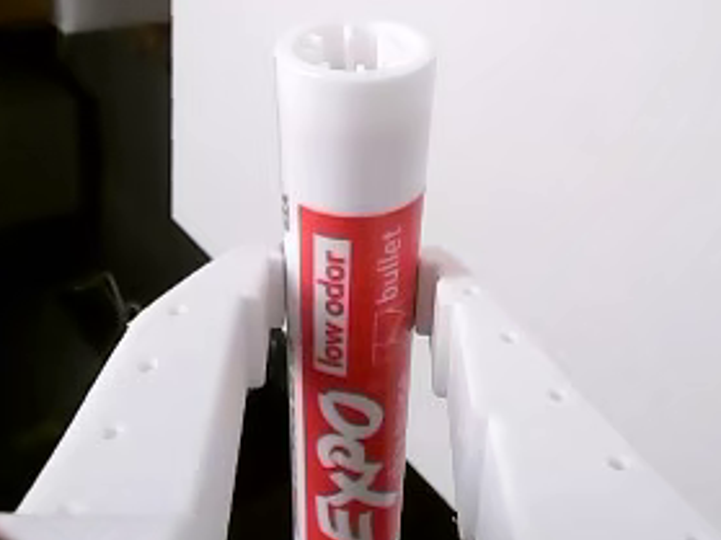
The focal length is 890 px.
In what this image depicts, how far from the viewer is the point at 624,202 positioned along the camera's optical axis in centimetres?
29.4

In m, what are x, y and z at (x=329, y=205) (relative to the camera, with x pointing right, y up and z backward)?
(-0.005, 0.009, -0.131)

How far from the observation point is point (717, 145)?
10.28 inches

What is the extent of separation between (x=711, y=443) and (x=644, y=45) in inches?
5.08

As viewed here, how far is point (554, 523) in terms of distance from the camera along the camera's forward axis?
0.087 m

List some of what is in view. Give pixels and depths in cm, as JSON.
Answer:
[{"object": "red marker", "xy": [357, 373], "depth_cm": 14.9}]

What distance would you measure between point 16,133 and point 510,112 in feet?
10.795

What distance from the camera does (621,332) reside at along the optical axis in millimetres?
313

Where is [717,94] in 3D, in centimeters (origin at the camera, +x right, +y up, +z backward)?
(10.3, 5.1, -25.5)

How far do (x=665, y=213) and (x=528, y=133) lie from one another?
59 mm

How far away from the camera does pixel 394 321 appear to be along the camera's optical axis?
145mm

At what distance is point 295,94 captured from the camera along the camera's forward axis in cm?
12.3

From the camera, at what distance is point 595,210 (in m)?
0.306

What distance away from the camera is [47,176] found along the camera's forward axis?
11.342ft
